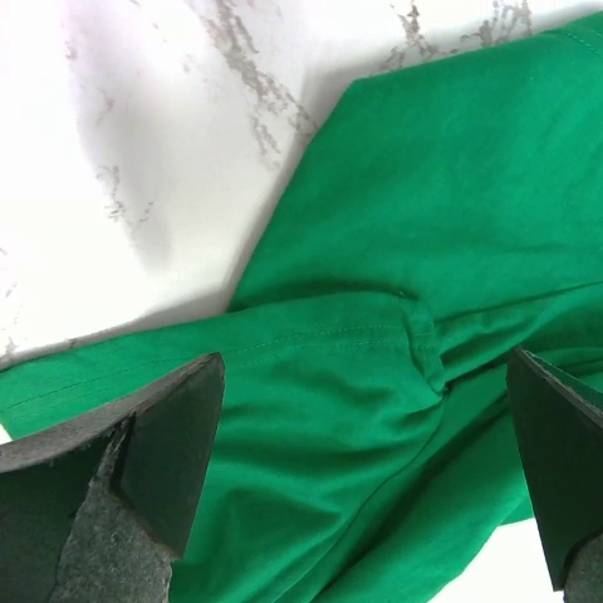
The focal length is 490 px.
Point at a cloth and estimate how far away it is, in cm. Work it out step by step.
Location: (469, 212)
Endpoints: (300, 165), (478, 550)
Size in the image = sqrt((478 - 300)^2 + (550 - 165)^2) = 424 px
Actual size: about 17.5 cm
Depth = focal length * actual size / size in the image = 490 * 17.5 / 424 = 20.2 cm
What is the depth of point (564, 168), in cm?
21.3
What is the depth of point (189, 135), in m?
0.16
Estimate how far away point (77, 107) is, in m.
0.15
